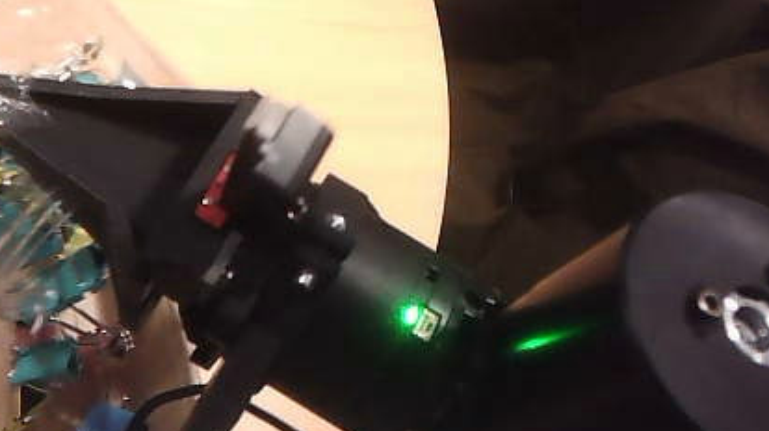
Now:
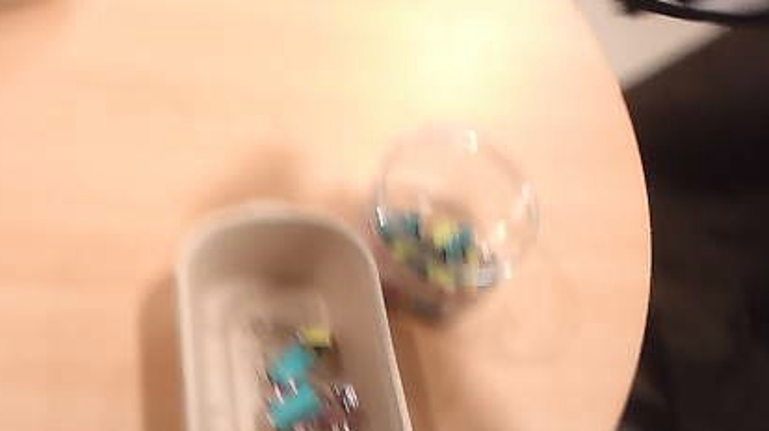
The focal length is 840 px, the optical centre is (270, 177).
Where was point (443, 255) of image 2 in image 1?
hidden
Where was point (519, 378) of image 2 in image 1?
hidden
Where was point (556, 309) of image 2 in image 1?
hidden
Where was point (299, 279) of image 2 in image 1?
hidden
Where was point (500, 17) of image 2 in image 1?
out of view
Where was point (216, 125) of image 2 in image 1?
out of view
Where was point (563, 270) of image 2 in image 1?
[361, 153]
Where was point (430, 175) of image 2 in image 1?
[212, 40]
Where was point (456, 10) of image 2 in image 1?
out of view
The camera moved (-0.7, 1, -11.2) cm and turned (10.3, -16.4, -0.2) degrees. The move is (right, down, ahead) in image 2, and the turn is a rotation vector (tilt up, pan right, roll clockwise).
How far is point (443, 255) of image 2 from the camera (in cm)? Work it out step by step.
In image 1: hidden, so can't triangulate
Depth by eye ≈ 49.4 cm
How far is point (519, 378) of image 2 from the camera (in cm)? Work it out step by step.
In image 1: hidden, so can't triangulate
Depth by eye ≈ 50.8 cm
